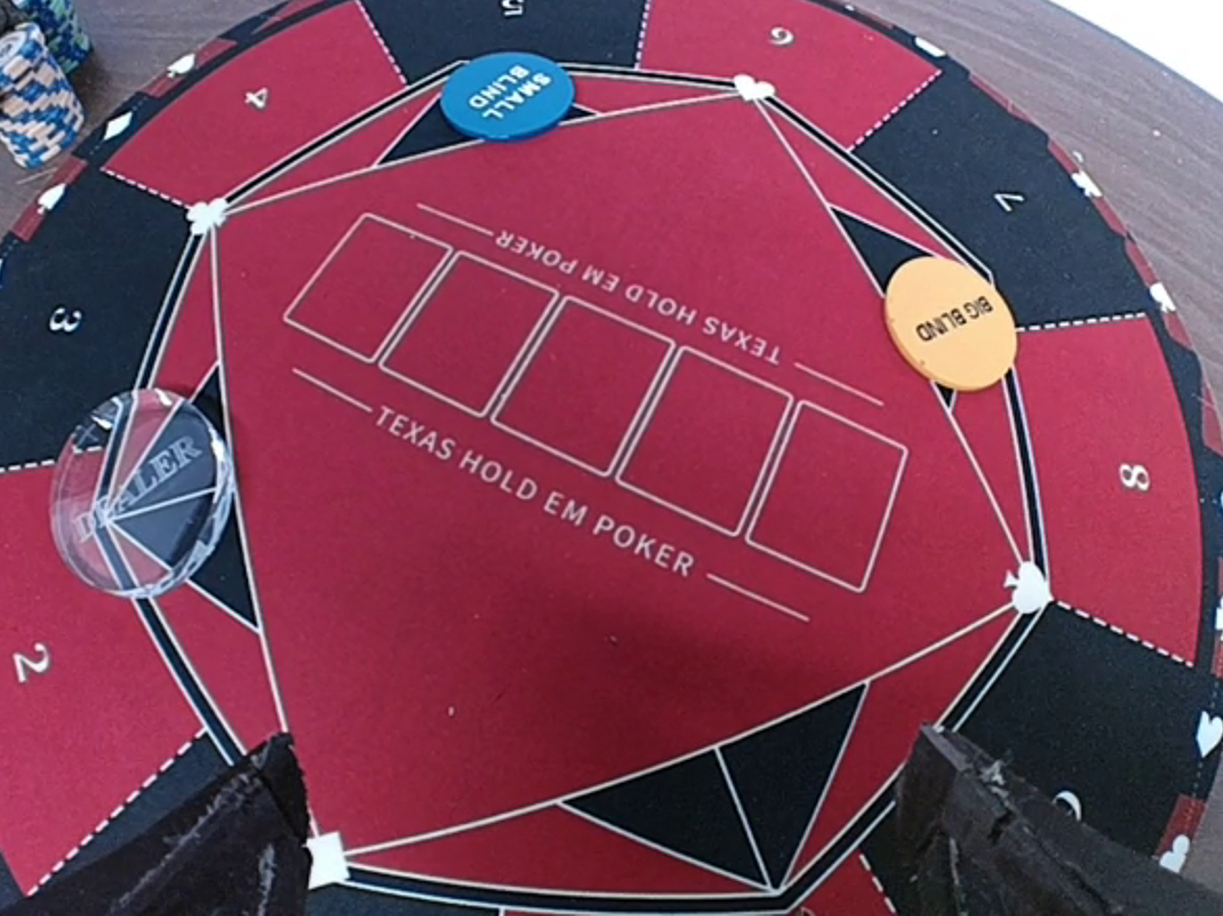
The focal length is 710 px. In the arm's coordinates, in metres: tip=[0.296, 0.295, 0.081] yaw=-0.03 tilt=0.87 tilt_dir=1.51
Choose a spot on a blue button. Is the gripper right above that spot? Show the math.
Blue button: pixel (508, 97)
Where the gripper would land: (600, 768)
Error right in the image: about -0.031 m
Error up in the image: about 0.215 m
Image right, in the arm's axes = (cos(yaw), sin(yaw)) = (cos(-0.03), sin(-0.03)) = (1.000, -0.030)
Image up, in the arm's axes = (-sin(yaw), cos(yaw)) = (0.030, 1.000)
Move = error right * image right + error up * image up = -0.031 * (1.000, -0.030) + 0.215 * (0.030, 1.000) = (-0.025, 0.216) m
New position = tip + move = (0.296, 0.295) + (-0.025, 0.216) = (0.271, 0.511) m
Distance to move = sqrt((-0.025)^2 + 0.216^2) = 0.217 m
Lined up (within 0.02 m)? 0.217 >= 0.02, so no
